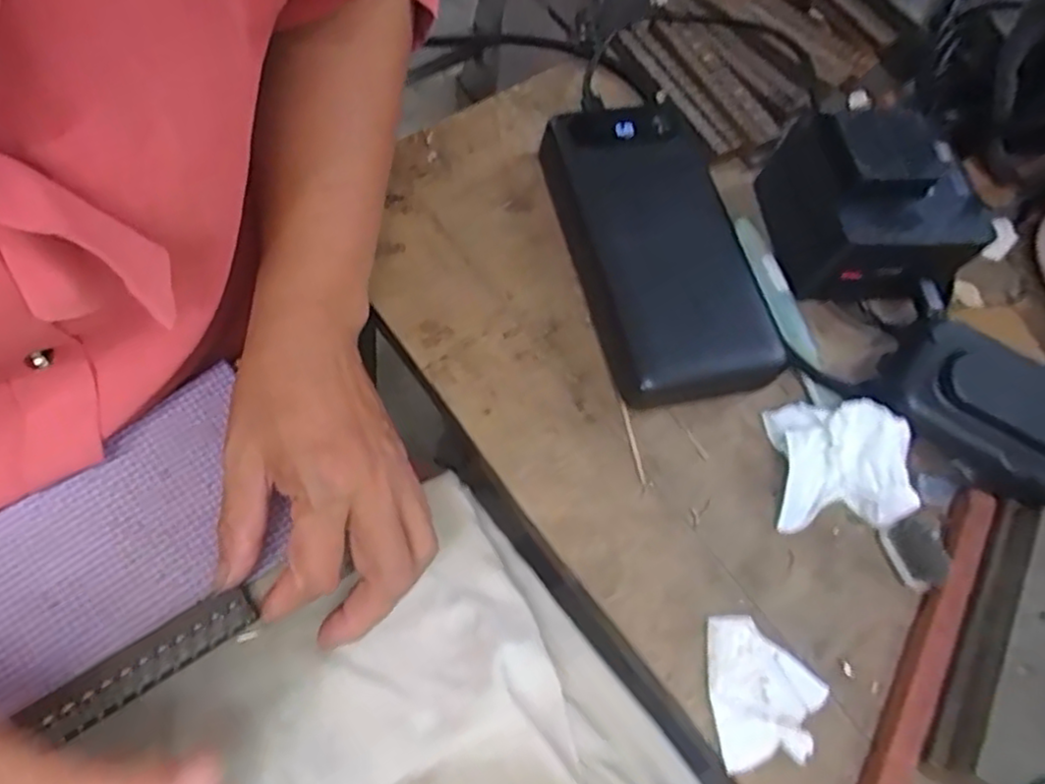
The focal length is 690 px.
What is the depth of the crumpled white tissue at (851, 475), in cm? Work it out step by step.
Edge pixels: (767, 436), (911, 436)
True span ~ 6.0 cm
Apparent span = 911 - 767 = 144 px
Distance from the camera = focal length * true span / apparent span = 690 * 6.0 / 144 = 28.8 cm
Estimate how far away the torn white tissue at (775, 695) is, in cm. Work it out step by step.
Edge pixels: (739, 615), (739, 775)
True span ~ 6.2 cm
Apparent span = 775 - 615 = 160 px
Distance from the camera = focal length * true span / apparent span = 690 * 6.2 / 160 = 26.7 cm
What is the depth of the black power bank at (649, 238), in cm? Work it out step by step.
Edge pixels: (607, 109), (710, 398)
True span ~ 14.5 cm
Apparent span = sqrt((710 - 607)**2 + (398 - 109)**2) = 307 px
Distance from the camera = focal length * true span / apparent span = 690 * 14.5 / 307 = 32.6 cm
